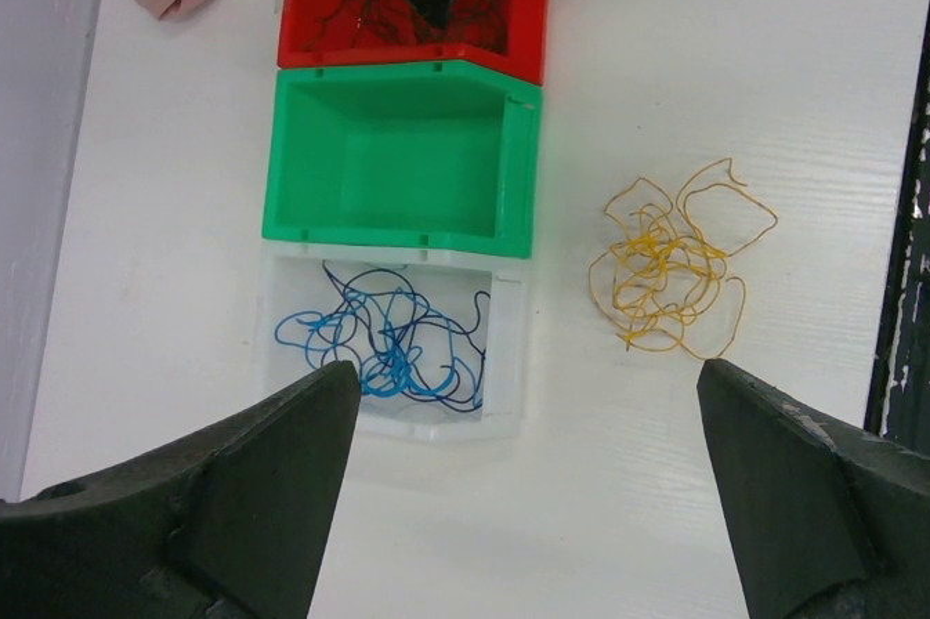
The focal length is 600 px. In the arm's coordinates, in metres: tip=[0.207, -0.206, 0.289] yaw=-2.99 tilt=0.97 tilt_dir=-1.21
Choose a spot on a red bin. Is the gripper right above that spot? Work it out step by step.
Red bin: pixel (351, 25)
Where the gripper would land: (647, 342)
Gap right in the picture ≈ -0.217 m
Gap up in the picture ≈ 0.244 m
Picture right, in the arm's axes = (cos(yaw), sin(yaw)) = (cos(-2.99), sin(-2.99)) = (-0.989, -0.151)
Picture up, in the arm's axes = (-sin(yaw), cos(yaw)) = (0.151, -0.989)
Move = gap right * picture right + gap up * picture up = -0.217 * (-0.989, -0.151) + 0.244 * (0.151, -0.989) = (0.251, -0.209) m
Target = tip + move = (0.207, -0.206) + (0.251, -0.209) = (0.458, -0.415) m
Distance to move = sqrt(0.251^2 + (-0.209)^2) = 0.327 m
Lined up (within 0.02 m)? 0.327 >= 0.02, so no
